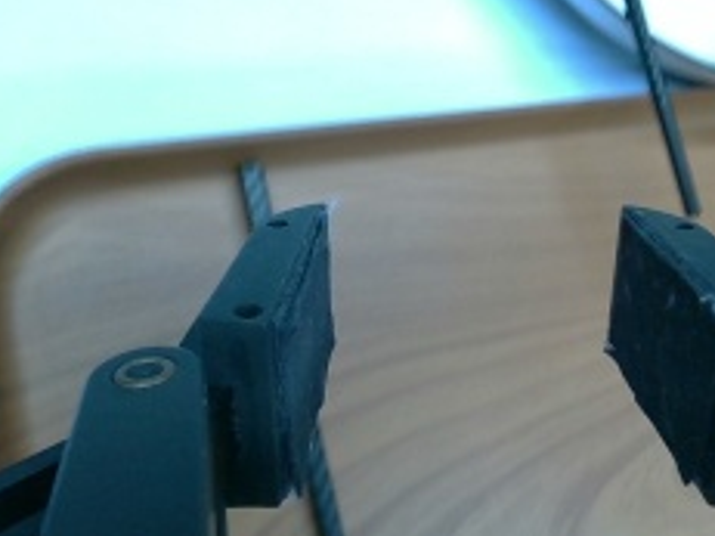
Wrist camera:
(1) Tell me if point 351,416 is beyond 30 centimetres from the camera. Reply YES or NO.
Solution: NO
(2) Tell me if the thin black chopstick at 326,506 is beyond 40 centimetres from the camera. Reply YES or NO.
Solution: NO
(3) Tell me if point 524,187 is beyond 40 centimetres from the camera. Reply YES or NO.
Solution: NO
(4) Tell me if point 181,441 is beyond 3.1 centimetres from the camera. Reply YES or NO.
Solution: YES
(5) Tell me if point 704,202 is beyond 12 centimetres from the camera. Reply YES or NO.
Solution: YES
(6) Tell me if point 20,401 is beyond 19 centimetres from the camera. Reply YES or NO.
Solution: NO
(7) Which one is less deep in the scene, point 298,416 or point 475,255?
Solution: point 298,416
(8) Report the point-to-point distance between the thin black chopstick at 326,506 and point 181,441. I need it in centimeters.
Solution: about 10.6 centimetres
